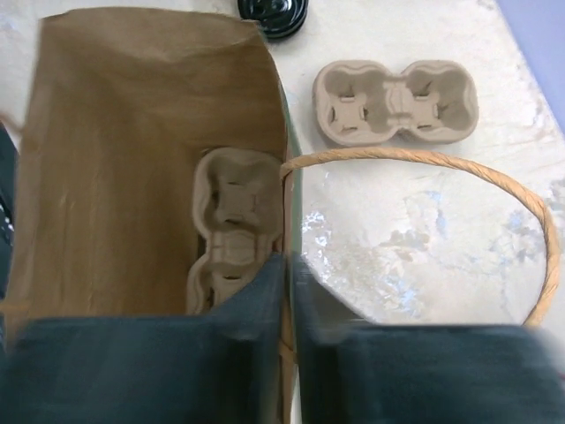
Q: From the spot at pixel (546,23), how far is the spot at pixel (372,87)? Use mm.
A: Approximately 285 mm.
Q: The spot at pixel (372,87) is how far from the camera? Use mm.
A: Depth: 448 mm.
Q: the camera and the spot at pixel (304,27) more than 1000 mm apart?
A: no
Q: please estimate depth for the spot at pixel (433,197)
Use mm.
A: Looks like 494 mm.
Q: Compared with the spot at pixel (546,23), is the spot at pixel (24,24) closer to the camera?
A: yes
Q: Which one is closer to the lens, the spot at pixel (80,407) or the spot at pixel (470,86), in this image?
A: The spot at pixel (80,407).
